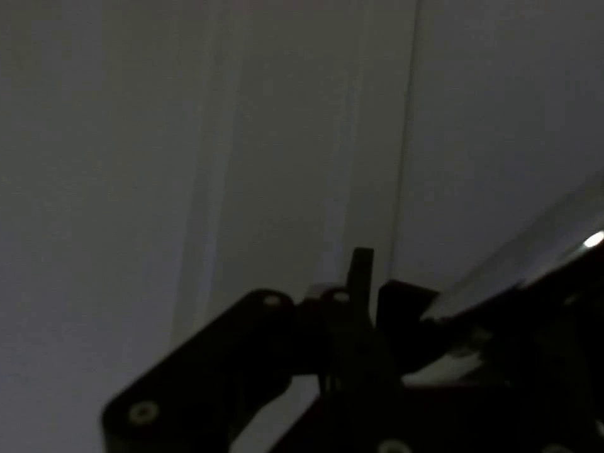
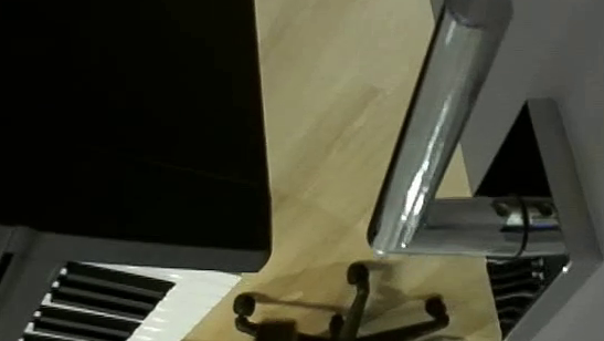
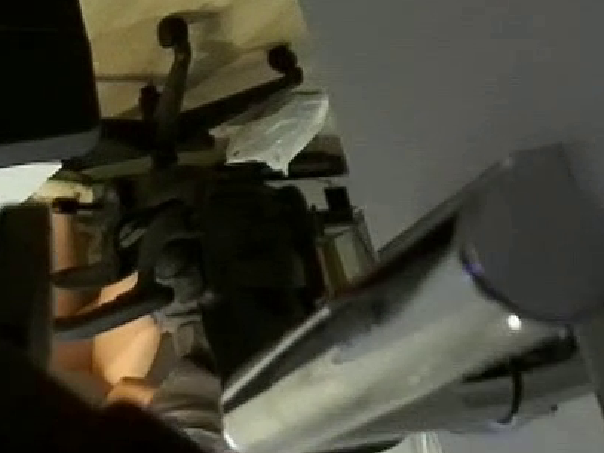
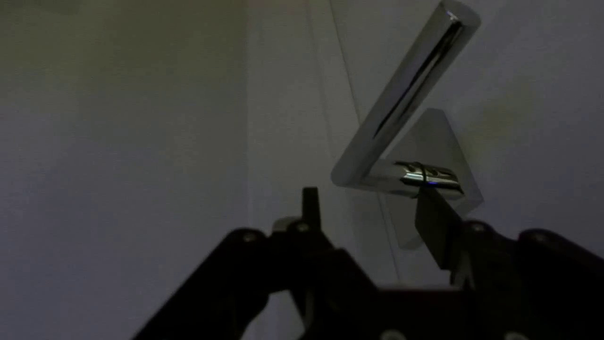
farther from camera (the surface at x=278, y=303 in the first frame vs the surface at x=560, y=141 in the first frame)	The surface at x=560, y=141 in the first frame
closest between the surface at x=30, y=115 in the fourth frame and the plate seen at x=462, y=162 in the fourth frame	The plate seen at x=462, y=162 in the fourth frame
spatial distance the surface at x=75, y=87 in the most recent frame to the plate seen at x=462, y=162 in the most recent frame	16 inches
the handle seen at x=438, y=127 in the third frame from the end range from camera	10 inches
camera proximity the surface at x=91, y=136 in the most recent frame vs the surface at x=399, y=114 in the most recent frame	The surface at x=399, y=114 in the most recent frame
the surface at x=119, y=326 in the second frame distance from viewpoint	31 inches
